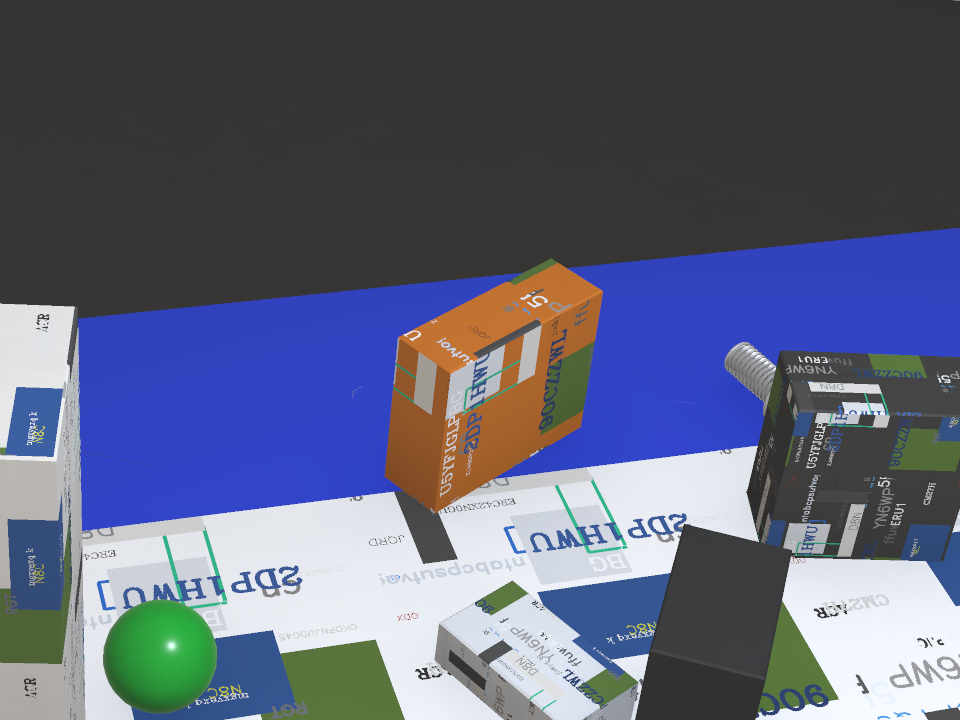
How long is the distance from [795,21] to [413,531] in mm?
2312

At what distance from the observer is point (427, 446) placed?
839mm

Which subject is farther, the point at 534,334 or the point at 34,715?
the point at 534,334

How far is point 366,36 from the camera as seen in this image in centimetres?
288.0

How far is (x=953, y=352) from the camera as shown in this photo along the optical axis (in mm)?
980

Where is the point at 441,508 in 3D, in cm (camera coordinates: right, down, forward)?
(-1.5, 6.0, 85.5)

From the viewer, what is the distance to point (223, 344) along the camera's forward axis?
3.052 feet

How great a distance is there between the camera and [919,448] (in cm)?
82.3

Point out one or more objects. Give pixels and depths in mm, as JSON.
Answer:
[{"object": "box", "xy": [714, 629], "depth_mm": 717}]

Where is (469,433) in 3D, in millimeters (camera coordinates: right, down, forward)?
(-4, 29, 842)

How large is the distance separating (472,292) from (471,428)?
5.92 inches

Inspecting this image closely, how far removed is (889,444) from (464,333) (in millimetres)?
170

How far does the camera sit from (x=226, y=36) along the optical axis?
284.3 centimetres

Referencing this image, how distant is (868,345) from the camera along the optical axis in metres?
0.978

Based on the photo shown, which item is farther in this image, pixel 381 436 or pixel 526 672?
pixel 381 436

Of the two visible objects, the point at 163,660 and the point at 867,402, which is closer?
the point at 163,660

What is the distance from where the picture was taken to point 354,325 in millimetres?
951

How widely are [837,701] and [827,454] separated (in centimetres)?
9.5
